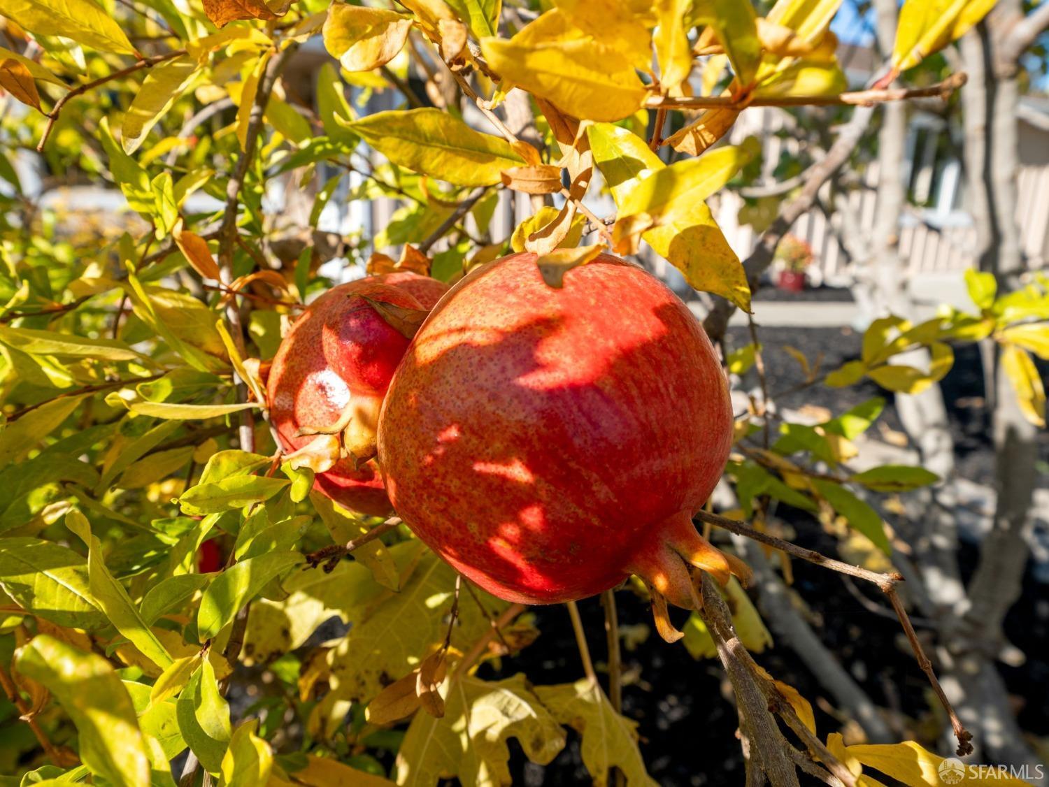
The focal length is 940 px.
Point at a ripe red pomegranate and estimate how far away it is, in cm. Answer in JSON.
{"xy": [558, 432], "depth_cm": 24.7}
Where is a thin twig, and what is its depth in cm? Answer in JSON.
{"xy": [815, 100], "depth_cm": 21.3}
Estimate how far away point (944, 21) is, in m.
0.222
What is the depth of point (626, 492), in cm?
25.1
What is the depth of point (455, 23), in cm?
25.1
